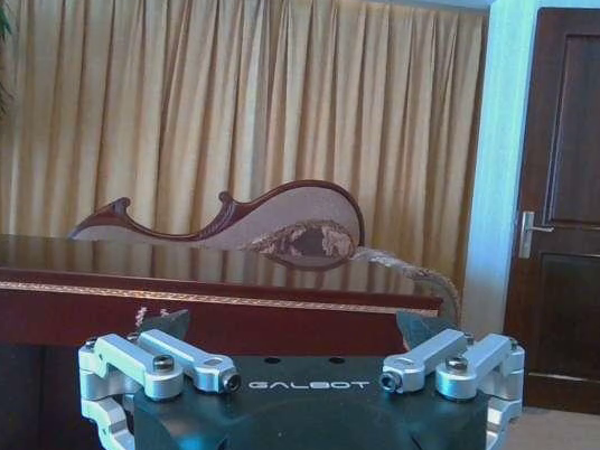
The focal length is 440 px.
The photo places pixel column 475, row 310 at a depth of 8.7 feet.
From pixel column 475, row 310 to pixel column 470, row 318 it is 0.2 feet.
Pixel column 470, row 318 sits 8.7 feet from the camera.
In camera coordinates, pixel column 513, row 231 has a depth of 7.5 feet.
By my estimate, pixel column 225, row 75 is 9.5 feet from the camera.
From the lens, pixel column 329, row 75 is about 9.8 feet away.
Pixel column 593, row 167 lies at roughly 7.3 feet from the camera.
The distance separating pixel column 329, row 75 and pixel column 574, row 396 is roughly 7.6 feet.
